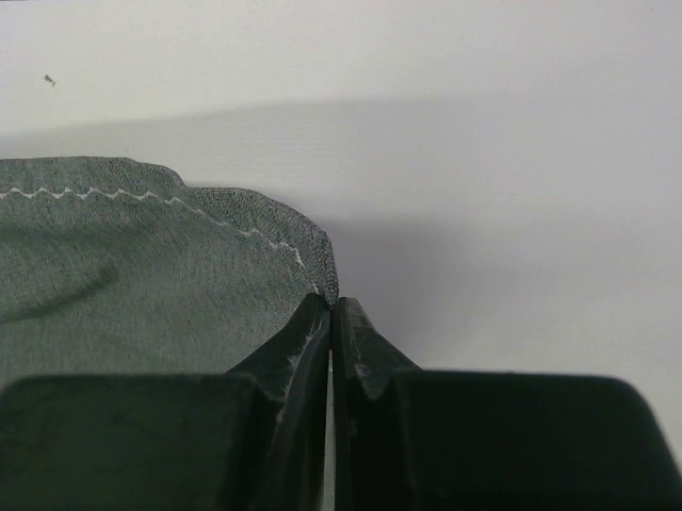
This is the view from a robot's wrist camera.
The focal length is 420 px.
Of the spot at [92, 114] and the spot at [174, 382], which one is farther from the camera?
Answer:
the spot at [92, 114]
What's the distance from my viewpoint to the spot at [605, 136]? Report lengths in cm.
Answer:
34.8 centimetres
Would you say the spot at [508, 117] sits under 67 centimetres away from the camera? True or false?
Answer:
true
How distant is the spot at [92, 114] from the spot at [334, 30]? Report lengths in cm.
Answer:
22.1 centimetres
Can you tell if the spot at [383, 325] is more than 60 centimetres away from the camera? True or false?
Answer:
false
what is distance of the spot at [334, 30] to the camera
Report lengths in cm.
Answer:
35.3 centimetres
